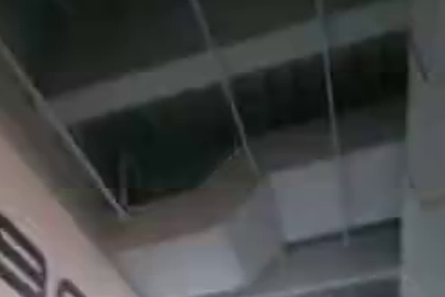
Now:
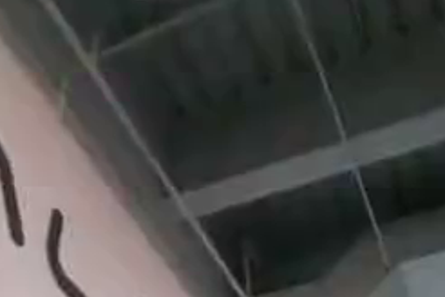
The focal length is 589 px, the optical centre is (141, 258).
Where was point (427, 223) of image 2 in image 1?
[295, 136]
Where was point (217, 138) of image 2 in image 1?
[89, 42]
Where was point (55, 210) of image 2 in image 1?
out of view
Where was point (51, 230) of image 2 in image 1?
out of view
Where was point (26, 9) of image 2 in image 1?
out of view
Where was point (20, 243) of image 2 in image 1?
out of view
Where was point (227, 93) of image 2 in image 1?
out of view
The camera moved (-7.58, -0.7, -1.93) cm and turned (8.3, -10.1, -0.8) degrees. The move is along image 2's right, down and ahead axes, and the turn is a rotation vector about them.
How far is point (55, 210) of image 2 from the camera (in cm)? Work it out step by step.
In image 1: out of view, so can't triangulate
Estimated depth ≈ 131.2 cm
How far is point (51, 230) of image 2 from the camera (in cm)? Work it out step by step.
In image 1: out of view, so can't triangulate
Estimated depth ≈ 127.4 cm
